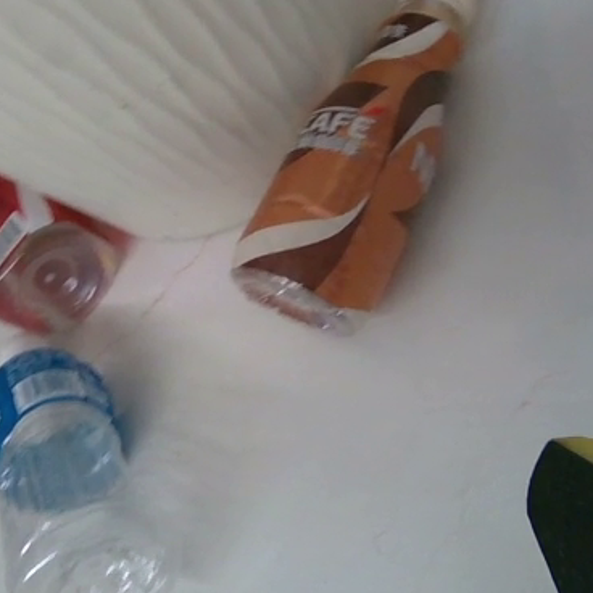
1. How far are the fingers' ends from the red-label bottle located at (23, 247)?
9.4 inches
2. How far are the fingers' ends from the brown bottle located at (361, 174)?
6.3 inches
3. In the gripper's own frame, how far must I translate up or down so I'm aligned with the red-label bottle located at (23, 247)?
2.8 inches down
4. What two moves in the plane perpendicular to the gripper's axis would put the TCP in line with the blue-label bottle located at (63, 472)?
2.6 inches to the left, 5.4 inches down
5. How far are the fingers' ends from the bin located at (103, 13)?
5.8 inches
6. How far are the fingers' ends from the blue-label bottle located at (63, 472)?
7.7 inches
